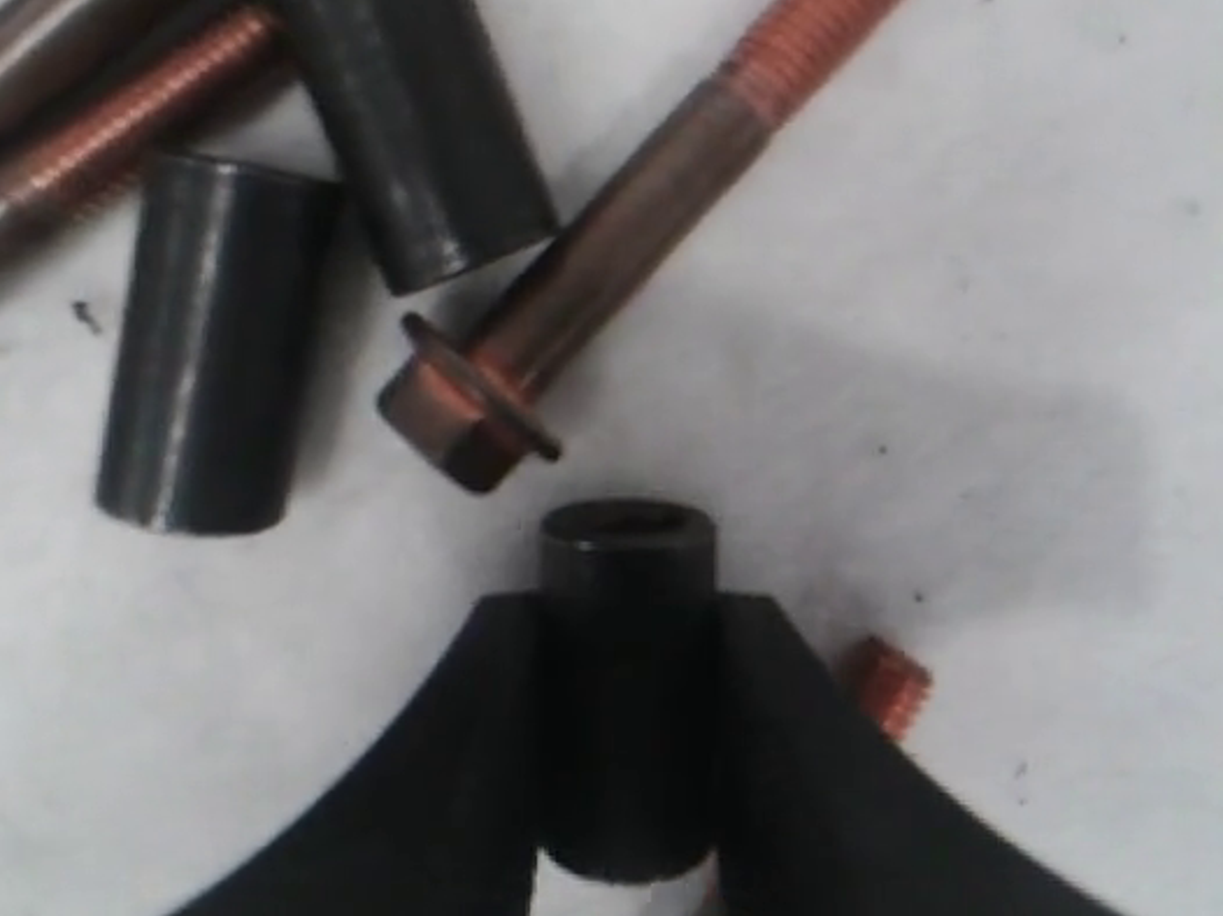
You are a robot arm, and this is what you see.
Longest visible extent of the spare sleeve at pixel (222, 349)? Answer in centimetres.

It's 3.4 cm long.

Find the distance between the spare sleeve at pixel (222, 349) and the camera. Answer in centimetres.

It's roughly 10.3 cm from the lens.

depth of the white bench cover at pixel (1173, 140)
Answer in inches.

The depth is 4.8 in.

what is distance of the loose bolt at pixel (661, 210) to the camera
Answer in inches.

About 4.4 in.

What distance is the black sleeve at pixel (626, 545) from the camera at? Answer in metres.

Looks like 0.104 m.

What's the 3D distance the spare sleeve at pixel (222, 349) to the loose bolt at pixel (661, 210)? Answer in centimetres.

Looks like 4.3 cm.

